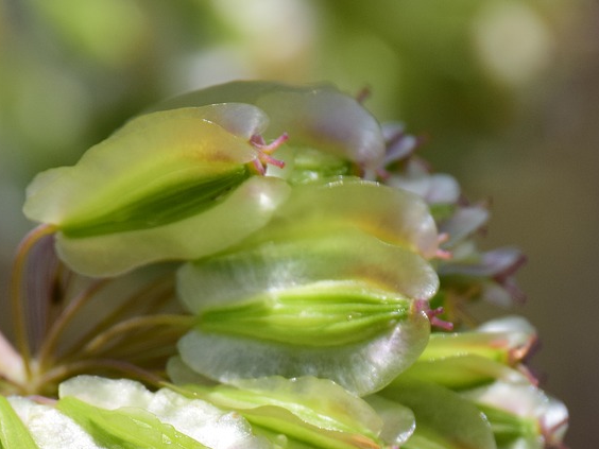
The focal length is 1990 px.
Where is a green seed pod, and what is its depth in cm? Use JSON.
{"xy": [161, 190], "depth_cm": 8.5}
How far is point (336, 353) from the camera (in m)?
0.085
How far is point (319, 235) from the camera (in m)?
0.087
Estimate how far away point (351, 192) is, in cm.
8.6
